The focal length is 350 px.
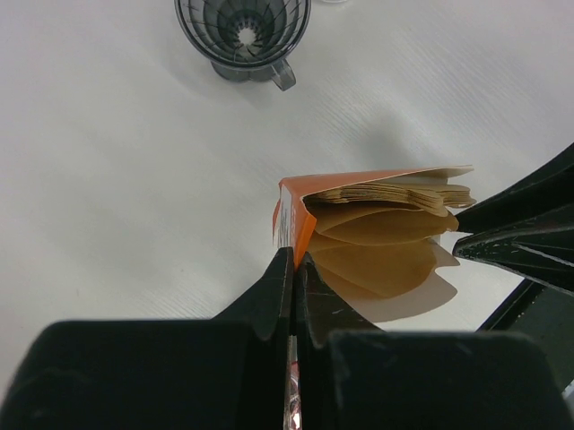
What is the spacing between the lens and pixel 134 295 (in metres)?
0.374

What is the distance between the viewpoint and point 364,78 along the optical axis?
364 mm

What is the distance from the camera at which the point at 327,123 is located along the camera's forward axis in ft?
1.205

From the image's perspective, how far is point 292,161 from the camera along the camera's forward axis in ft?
1.213

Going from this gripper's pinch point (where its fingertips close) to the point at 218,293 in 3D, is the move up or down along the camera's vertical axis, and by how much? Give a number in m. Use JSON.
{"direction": "down", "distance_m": 0.066}

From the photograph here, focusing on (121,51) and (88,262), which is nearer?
(121,51)

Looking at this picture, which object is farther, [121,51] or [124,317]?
[124,317]

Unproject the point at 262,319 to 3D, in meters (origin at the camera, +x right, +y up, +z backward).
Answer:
(-0.007, -0.023, -0.078)

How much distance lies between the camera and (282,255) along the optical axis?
0.440 feet

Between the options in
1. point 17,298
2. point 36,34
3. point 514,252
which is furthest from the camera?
point 17,298

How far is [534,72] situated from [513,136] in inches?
2.82

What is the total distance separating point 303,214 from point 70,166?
323mm

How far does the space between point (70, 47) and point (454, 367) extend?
41.7cm

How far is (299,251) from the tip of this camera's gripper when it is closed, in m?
0.025

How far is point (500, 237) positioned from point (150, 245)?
0.318 m

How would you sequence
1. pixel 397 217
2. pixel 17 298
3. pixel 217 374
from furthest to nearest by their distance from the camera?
pixel 17 298 → pixel 397 217 → pixel 217 374

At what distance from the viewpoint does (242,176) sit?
1.204ft

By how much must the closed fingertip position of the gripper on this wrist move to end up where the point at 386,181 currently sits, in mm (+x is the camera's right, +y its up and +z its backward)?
(40, 34, -3)

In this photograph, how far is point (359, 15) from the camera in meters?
0.355

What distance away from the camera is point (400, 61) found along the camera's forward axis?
1.198 ft

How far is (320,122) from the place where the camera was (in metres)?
0.367

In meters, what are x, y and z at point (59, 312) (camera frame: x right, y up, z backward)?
(-0.247, -0.103, -0.369)

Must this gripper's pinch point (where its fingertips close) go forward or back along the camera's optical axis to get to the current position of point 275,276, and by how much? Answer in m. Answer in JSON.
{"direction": "back", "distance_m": 0.039}

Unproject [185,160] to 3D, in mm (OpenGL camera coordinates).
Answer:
(-109, 56, -359)

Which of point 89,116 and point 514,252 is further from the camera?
point 89,116

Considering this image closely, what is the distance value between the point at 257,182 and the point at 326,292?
28.2 centimetres

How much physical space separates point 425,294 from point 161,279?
0.287m
